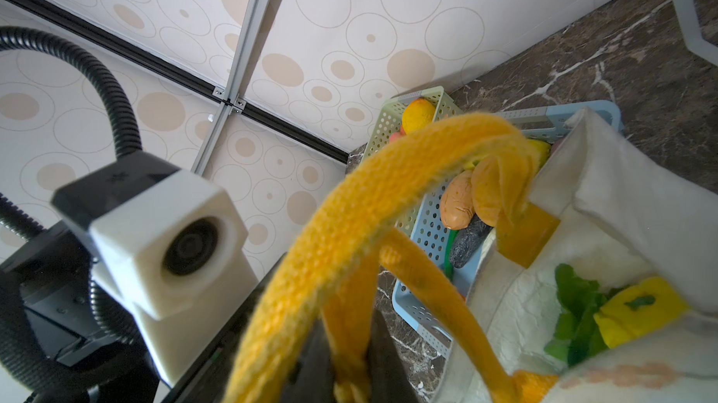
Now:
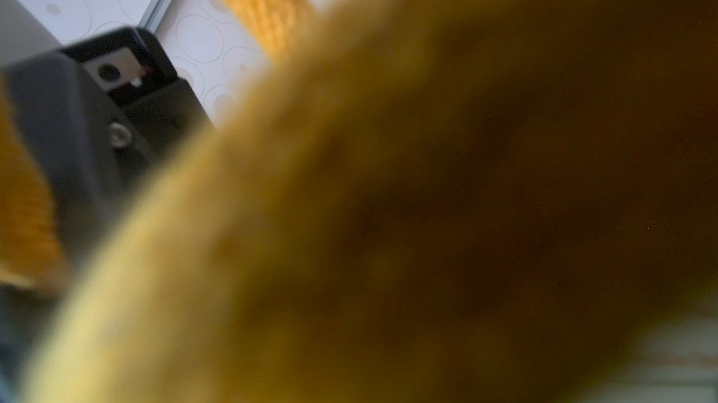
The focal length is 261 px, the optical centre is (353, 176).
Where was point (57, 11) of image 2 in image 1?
hidden
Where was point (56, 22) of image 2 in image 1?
hidden
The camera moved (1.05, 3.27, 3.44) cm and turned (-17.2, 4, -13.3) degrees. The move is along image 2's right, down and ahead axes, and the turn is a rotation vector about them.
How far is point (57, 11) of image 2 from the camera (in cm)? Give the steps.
In image 1: hidden, so can't triangulate
Depth ≈ 48.6 cm
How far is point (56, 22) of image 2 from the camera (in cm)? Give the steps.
In image 1: hidden, so can't triangulate
Depth ≈ 48.7 cm
